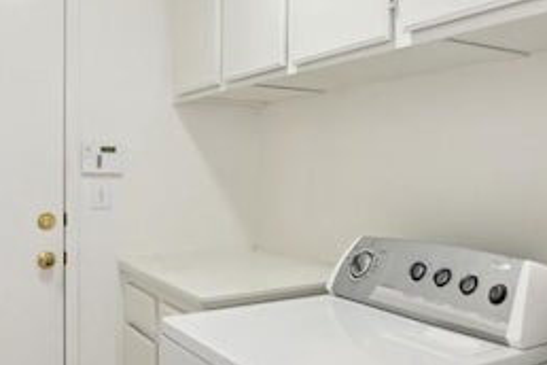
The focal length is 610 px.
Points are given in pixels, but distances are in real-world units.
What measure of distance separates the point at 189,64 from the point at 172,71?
237 millimetres

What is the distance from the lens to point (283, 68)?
6.10 feet

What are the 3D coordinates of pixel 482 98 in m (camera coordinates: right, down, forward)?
(0.60, -0.24, 1.64)

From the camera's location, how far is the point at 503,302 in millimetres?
1262

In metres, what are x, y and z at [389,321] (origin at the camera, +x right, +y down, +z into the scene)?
(0.29, 0.34, 1.48)

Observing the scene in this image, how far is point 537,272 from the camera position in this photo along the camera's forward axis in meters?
1.26

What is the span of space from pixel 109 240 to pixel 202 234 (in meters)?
0.39

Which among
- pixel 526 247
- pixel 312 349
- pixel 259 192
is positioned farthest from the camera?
pixel 259 192

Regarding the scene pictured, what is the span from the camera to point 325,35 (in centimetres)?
162

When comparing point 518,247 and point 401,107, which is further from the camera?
point 401,107

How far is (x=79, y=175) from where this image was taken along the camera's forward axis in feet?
8.38

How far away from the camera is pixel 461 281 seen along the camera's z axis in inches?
55.0

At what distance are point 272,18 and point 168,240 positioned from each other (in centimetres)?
122

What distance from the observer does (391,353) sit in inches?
48.0

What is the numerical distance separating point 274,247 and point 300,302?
3.58 feet

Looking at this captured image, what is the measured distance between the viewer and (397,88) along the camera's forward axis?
6.47ft

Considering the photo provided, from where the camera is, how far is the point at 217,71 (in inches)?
89.2

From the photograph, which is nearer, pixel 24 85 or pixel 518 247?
pixel 518 247

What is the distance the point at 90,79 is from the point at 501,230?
1762 mm

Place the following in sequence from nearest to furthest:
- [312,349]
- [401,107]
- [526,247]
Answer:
[312,349]
[526,247]
[401,107]

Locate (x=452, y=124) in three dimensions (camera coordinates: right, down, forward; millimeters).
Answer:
(542, -175, 1746)

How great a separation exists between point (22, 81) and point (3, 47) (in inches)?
5.5

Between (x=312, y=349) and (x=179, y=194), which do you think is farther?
(x=179, y=194)
